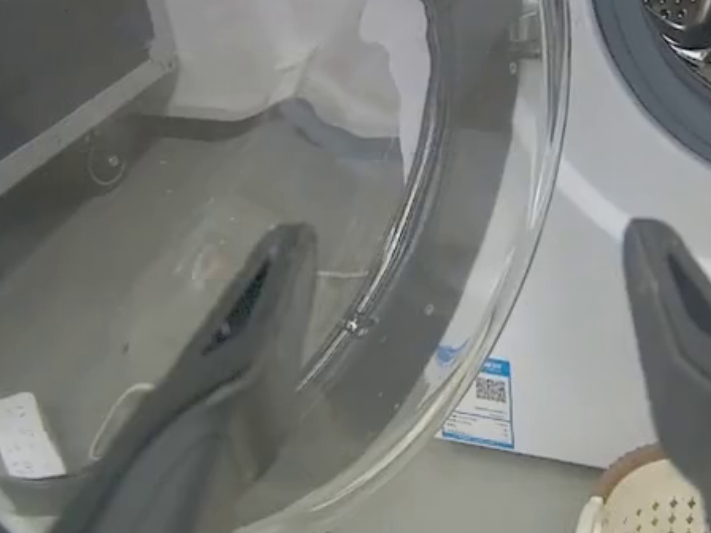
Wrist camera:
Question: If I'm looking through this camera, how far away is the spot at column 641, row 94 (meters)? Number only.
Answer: 0.474

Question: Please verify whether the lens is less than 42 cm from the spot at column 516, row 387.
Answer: no

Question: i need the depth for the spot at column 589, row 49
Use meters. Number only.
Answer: 0.468

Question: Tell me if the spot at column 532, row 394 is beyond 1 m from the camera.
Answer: no

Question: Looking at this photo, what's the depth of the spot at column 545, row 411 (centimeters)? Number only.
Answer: 65.4

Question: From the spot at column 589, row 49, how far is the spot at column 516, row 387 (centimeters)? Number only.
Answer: 30.0

